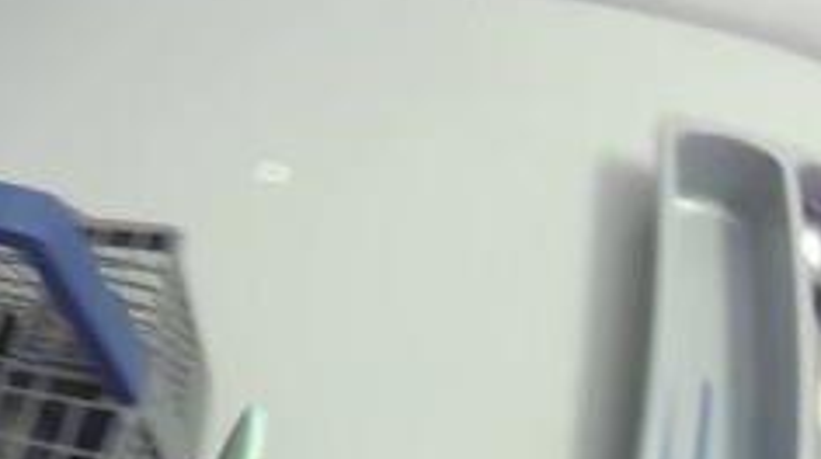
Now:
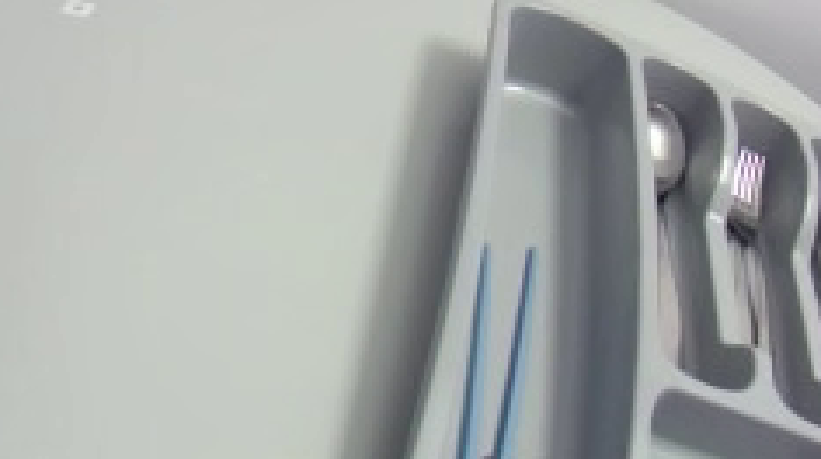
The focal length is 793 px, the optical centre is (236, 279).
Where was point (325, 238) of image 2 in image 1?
[528, 399]
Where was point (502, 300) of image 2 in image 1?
[683, 438]
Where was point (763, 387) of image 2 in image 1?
out of view
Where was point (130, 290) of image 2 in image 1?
out of view
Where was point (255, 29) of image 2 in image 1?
[441, 176]
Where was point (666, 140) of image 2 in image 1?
out of view
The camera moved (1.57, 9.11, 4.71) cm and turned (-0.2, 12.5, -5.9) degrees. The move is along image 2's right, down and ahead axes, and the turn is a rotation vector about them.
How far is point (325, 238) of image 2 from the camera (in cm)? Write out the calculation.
Same point in image 1: (528, 399)
Lens distortion: too large to triangulate
Depth by eye ≈ 36.4 cm
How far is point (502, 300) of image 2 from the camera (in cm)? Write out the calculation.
Same point in image 1: (683, 438)
Lens distortion: too large to triangulate
Depth by eye ≈ 35.4 cm
